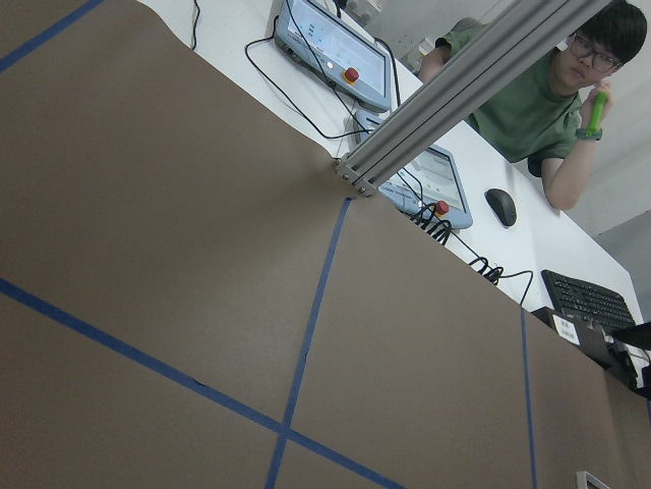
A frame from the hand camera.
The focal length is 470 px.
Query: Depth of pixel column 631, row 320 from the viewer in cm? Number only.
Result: 137.6
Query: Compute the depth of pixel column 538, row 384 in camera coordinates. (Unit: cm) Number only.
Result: 76.5
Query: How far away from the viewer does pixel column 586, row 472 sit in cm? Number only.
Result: 72.1
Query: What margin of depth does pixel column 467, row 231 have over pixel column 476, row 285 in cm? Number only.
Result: 28.5
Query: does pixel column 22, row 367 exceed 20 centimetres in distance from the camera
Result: Yes
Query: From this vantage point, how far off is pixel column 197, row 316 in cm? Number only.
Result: 45.5
